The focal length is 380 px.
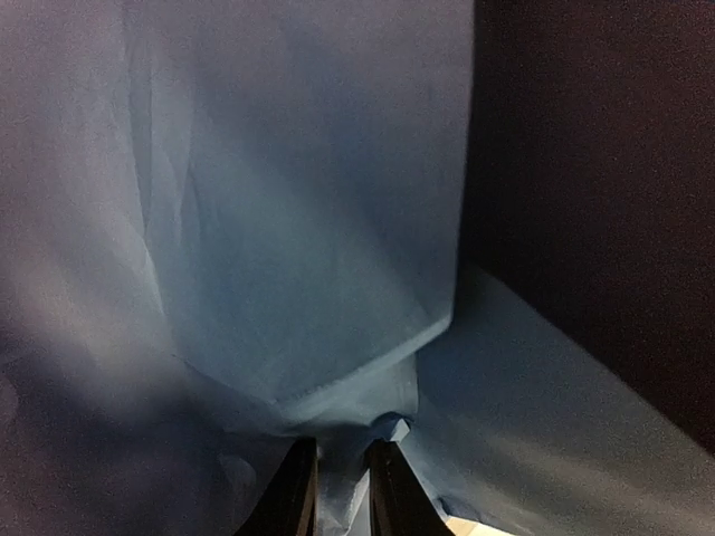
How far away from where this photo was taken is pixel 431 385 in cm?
10.9

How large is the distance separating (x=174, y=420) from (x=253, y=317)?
0.03 meters

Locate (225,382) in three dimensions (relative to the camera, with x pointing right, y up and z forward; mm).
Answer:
(-29, -29, 85)

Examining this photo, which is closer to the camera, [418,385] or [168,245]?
[168,245]

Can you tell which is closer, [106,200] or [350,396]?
[106,200]

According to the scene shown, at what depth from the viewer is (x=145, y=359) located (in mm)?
73

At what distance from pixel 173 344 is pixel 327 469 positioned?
5.7 centimetres

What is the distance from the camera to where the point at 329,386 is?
0.09 m

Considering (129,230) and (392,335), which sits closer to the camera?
(129,230)

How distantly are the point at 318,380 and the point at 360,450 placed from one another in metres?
0.03

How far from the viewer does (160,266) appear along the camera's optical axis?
0.234ft

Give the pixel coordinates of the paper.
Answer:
(314, 225)

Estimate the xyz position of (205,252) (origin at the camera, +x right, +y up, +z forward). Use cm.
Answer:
(-2.9, 0.2, 7.3)

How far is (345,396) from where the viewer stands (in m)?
0.10

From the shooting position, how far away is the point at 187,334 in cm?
7.8

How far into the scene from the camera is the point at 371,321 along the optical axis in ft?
0.29

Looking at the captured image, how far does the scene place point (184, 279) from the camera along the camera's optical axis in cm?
7.4
